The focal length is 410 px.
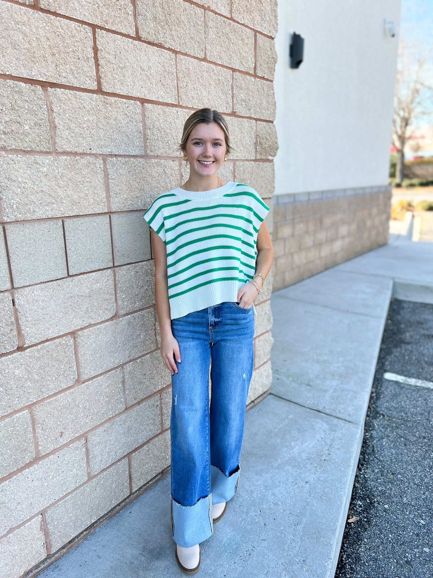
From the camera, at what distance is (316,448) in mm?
2709

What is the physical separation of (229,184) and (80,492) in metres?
1.65

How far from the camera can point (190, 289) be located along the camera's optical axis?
1.83m

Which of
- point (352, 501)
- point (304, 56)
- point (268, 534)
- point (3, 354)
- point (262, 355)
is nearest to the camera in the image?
point (3, 354)

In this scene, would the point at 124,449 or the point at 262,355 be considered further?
the point at 262,355

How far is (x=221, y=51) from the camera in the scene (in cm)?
244

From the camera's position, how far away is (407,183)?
37312 mm

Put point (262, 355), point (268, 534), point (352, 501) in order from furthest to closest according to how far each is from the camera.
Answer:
point (262, 355), point (352, 501), point (268, 534)

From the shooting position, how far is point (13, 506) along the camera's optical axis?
5.63 ft

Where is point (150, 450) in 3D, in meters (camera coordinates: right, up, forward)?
(-0.38, -0.94, 2.37)

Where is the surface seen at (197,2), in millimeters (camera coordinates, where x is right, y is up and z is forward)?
(-101, 1555, 2219)

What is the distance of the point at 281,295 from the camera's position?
6109 mm

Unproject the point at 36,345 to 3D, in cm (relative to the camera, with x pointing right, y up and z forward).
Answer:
(-77, -24, 173)

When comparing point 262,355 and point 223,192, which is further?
point 262,355

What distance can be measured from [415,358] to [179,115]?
11.9 feet

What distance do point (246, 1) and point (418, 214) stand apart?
69.1 ft

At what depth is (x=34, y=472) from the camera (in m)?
1.78

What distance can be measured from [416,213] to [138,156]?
23.1 m

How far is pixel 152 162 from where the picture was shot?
213 centimetres

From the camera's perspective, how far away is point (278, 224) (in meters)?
6.12

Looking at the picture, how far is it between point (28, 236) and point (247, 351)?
1076mm

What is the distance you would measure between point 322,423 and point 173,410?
5.04 ft

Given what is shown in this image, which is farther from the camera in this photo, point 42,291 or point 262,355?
point 262,355
